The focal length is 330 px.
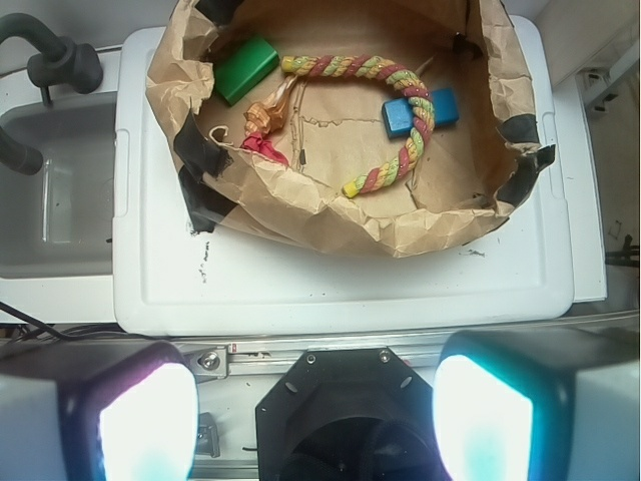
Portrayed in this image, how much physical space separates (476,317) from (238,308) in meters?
0.20

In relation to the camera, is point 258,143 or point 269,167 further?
point 258,143

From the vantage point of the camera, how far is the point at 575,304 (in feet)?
0.92

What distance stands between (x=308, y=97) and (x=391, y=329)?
0.22 metres

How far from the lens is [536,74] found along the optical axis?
29.1 centimetres

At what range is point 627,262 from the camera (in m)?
0.28

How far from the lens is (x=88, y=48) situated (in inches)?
11.66

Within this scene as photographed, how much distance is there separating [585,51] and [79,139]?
1.541 feet

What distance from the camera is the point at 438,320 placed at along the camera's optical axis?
0.907ft

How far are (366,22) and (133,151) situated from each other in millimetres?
243

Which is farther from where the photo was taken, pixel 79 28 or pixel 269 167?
pixel 79 28

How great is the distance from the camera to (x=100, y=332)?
0.30 m

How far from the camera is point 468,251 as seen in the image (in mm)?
281

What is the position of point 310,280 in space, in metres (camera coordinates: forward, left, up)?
(0.282, -0.005, -0.030)

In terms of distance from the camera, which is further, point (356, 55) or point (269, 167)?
point (356, 55)

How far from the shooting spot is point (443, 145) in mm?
291

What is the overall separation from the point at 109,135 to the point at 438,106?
31.0 centimetres

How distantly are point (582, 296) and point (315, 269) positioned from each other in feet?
0.80

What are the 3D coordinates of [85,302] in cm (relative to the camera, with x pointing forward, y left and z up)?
(29.9, 20.5, -5.3)

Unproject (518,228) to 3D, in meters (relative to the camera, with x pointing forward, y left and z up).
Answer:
(0.283, -0.188, 0.014)

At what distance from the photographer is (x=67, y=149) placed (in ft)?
1.04
